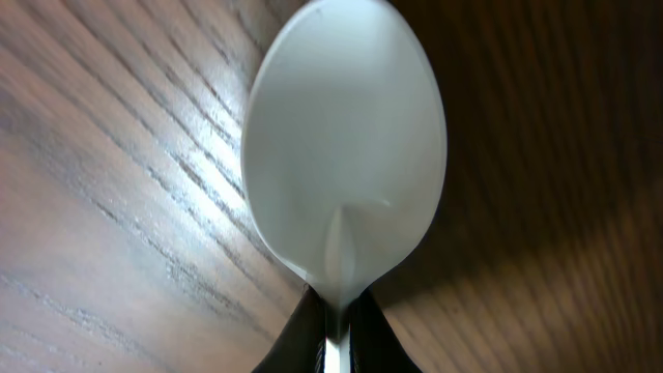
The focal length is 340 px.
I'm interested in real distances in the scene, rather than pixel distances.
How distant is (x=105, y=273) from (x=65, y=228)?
1.6 cm

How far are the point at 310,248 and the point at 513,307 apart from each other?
6.2cm

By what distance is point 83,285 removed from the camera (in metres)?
0.096

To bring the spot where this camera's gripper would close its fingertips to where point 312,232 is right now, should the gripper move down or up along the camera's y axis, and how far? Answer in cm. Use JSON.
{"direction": "up", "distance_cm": 2.3}

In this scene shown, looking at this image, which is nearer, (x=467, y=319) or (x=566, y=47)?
(x=566, y=47)

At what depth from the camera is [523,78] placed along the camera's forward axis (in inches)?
2.48

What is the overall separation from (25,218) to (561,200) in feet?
0.427

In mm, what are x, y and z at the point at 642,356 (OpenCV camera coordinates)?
(98, 54, 106)

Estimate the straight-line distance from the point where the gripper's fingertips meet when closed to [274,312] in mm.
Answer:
17

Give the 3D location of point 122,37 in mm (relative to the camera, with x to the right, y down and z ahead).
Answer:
(-39, -27, 61)

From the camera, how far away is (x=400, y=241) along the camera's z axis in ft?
0.271

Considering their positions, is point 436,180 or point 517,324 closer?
point 436,180

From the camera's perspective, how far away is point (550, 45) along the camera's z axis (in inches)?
2.36

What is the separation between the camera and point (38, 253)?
89 millimetres

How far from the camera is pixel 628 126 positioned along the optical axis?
67 mm

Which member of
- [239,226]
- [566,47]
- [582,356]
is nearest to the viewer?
[566,47]

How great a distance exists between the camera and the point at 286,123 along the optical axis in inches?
2.63

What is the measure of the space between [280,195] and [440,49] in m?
0.044

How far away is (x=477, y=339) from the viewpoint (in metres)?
0.103

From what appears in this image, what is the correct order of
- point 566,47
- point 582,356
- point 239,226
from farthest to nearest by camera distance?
point 582,356
point 239,226
point 566,47

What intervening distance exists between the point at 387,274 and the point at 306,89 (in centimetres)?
5.3

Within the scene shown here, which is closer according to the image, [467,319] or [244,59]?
[244,59]

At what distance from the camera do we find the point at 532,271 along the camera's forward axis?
88mm

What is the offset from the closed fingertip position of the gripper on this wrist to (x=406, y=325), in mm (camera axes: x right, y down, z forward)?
(23, 8, 5)

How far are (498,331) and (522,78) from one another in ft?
0.249

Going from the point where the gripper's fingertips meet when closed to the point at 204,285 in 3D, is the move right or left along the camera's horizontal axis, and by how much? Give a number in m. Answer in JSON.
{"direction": "left", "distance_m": 0.035}

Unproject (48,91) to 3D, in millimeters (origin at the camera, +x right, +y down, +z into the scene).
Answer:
(-57, -19, 67)
